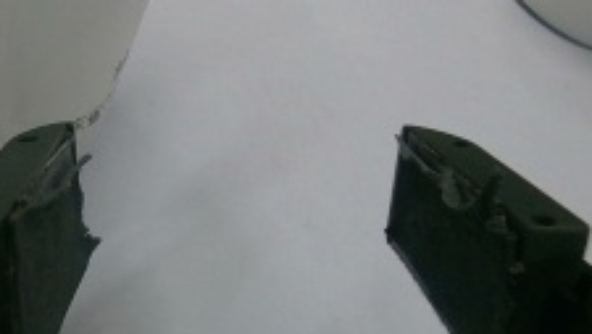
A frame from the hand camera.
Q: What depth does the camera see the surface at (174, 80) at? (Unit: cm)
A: 17.5 cm.
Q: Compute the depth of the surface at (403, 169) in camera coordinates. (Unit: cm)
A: 10.7 cm.
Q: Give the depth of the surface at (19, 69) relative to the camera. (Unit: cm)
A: 9.2 cm.
